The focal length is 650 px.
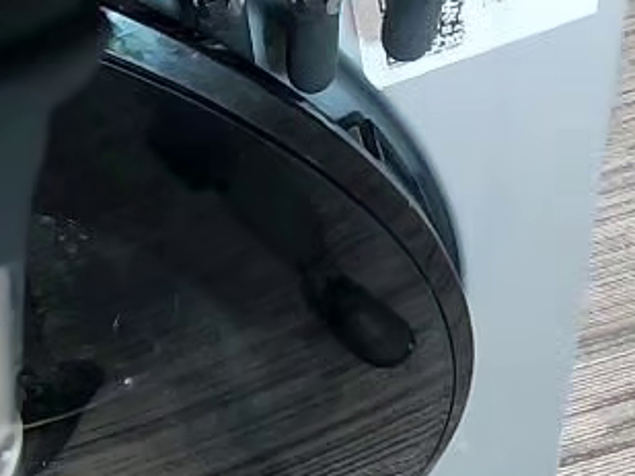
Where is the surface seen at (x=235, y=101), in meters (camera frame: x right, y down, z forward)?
(-0.019, -0.032, 0.145)

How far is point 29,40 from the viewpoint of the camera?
5.3 centimetres

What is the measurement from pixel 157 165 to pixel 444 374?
14.5 cm

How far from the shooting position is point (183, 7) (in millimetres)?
145

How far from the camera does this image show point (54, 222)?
0.164 m

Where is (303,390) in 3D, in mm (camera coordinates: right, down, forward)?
(-6, 56, 243)

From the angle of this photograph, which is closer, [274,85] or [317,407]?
[274,85]

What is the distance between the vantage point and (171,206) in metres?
0.165

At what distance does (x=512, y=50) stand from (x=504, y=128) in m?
0.029

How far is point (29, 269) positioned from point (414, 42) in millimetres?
119

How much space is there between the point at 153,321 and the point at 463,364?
0.115 m

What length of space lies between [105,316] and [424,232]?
3.90 inches

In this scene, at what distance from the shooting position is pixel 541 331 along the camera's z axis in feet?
1.001

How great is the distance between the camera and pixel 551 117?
21.8cm

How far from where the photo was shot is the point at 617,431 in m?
0.574

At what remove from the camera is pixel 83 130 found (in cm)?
14.4

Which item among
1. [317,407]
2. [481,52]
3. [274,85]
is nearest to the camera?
[274,85]

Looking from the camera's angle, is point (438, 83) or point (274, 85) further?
point (438, 83)

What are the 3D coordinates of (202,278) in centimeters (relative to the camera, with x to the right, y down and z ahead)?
(-3.4, 1.2, 18.8)

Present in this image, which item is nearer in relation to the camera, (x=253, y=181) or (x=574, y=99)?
(x=253, y=181)

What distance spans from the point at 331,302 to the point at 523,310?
0.117m

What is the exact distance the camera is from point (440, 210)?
23.5 cm

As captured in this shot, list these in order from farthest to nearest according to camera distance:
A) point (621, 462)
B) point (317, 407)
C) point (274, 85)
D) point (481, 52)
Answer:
1. point (621, 462)
2. point (317, 407)
3. point (481, 52)
4. point (274, 85)
